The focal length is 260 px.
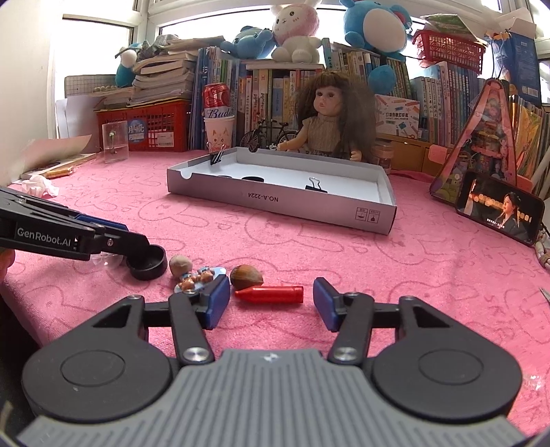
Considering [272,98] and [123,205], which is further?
[272,98]

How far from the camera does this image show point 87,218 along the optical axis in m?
0.18

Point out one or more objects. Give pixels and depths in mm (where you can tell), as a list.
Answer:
- phone (500, 208)
- desk (429, 275): 200 mm

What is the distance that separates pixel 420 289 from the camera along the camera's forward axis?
0.600 ft

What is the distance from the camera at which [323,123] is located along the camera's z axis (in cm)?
51.8

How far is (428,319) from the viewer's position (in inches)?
2.80

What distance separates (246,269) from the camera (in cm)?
17.7

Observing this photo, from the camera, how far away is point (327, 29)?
62.7 centimetres

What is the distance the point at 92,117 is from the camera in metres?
0.68

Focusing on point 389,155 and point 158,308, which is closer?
point 158,308

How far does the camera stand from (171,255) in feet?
0.69

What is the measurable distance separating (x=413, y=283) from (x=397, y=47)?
26.57 inches

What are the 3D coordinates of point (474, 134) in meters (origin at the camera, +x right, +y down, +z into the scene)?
(0.348, -0.146, 0.321)

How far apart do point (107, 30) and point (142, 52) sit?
249mm

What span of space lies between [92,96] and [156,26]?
1.432 feet

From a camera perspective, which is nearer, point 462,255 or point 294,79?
point 462,255

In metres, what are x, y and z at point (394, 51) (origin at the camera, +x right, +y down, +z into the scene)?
(0.340, -0.468, 0.544)

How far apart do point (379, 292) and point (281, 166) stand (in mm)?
372
